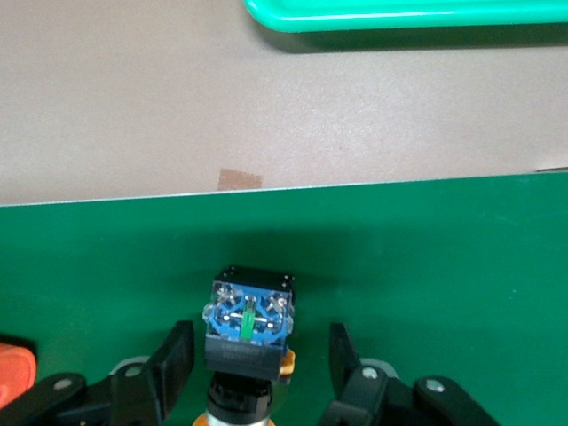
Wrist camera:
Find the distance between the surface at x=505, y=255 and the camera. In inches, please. around 6.0 in
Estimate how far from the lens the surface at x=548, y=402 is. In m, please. around 0.155 m
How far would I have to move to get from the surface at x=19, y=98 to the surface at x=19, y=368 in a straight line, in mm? around 184 mm
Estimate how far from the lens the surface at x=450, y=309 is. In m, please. around 0.156 m
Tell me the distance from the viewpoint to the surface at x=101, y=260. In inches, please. around 6.6 in
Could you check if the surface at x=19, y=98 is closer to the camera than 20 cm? no
